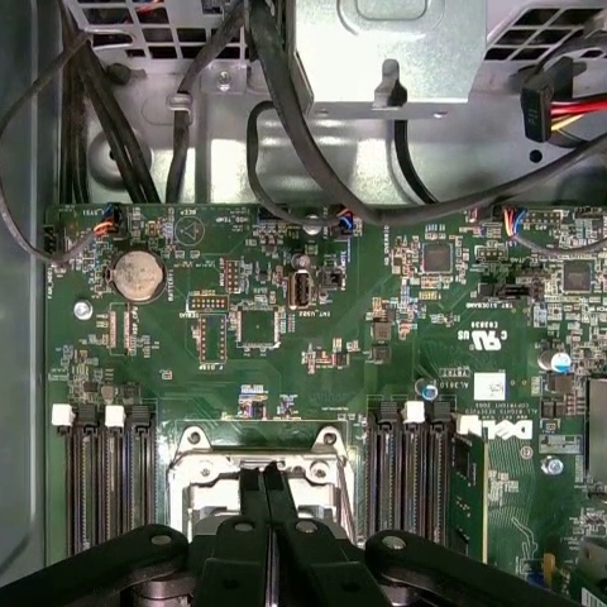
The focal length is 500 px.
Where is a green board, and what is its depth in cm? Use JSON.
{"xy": [223, 354], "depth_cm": 20.7}
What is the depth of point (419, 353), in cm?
20.7
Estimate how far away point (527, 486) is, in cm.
20.7
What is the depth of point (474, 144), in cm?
21.9
